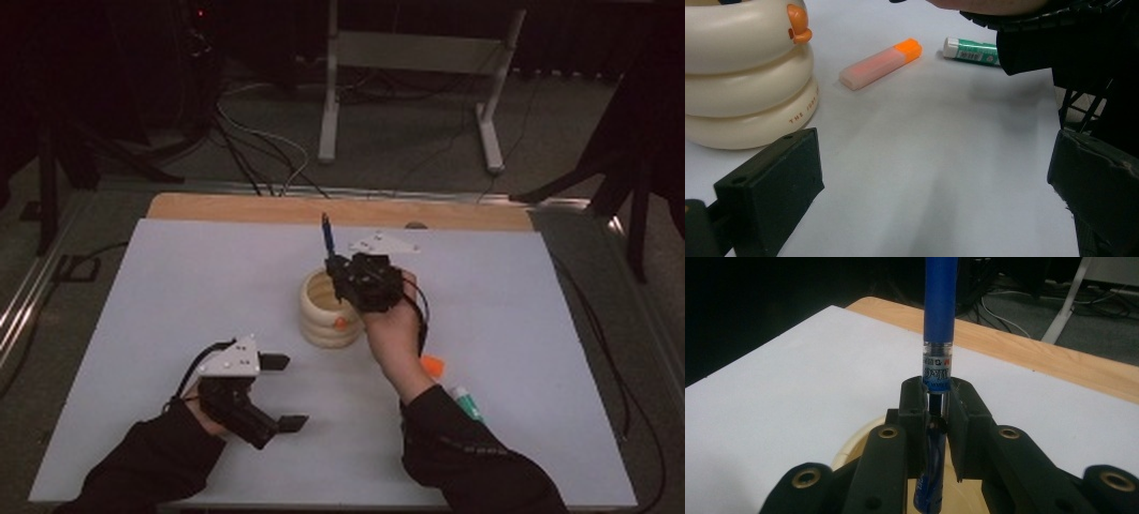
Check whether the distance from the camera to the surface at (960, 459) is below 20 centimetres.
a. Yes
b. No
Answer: a.
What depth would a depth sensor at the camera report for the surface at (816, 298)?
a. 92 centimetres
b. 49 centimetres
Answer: a.
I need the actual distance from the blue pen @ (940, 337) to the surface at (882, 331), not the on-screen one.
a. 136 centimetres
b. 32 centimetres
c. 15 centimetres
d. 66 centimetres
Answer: b.
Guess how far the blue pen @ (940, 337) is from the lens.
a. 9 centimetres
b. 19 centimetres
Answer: a.
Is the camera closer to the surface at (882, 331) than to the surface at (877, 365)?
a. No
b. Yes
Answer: a.
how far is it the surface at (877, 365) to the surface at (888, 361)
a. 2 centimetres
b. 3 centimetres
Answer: a.
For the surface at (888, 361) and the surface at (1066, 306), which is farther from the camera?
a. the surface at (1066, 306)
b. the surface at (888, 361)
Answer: a.
